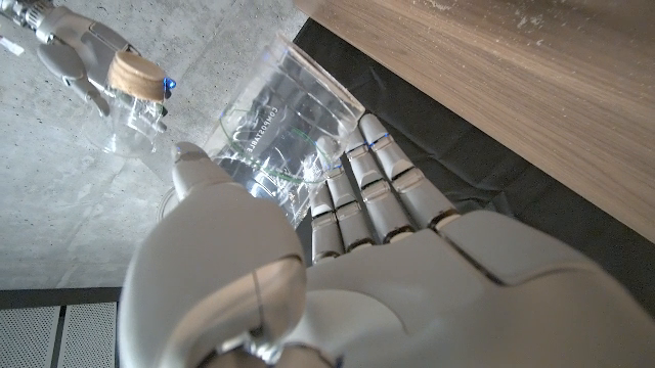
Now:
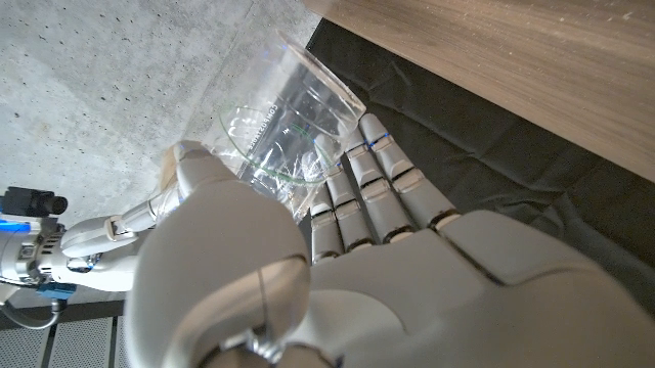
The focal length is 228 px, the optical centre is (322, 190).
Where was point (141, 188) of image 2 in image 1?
[106, 168]
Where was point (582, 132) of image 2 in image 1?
[517, 140]
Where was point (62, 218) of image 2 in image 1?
[10, 191]
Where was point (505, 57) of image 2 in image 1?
[459, 70]
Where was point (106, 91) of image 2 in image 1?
hidden
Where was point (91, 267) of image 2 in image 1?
moved
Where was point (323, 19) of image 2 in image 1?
[310, 19]
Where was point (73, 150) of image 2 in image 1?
[29, 118]
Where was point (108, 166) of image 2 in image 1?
[70, 140]
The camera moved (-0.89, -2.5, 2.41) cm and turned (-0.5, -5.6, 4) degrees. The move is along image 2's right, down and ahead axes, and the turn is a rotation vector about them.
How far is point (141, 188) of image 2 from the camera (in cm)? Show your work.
In image 1: (106, 168)
Lens distortion: small
Without the rotation = (106, 168) rotated by (0.5, 5.6, -4) degrees = (144, 181)
Shift in y = 181 − 188 = -7 px, too small to triangulate
Estimated depth ≈ 89.6 cm
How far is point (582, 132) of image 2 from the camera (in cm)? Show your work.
In image 1: (517, 140)
Lens distortion: small
Without the rotation = (517, 140) rotated by (0.5, 5.6, -4) degrees = (555, 117)
Shift in x = 555 − 582 = -27 px
Pixels from centre = 555 − 322 = 233 px
Depth = (focal length × move right − pixels from centre × move ahead) / shift = (228 × (-0.89) − 233 × 2.41) / (-27) = (-202.92 − 561.53) / (-27) = -764.45 / (-27) = 28.3 cm
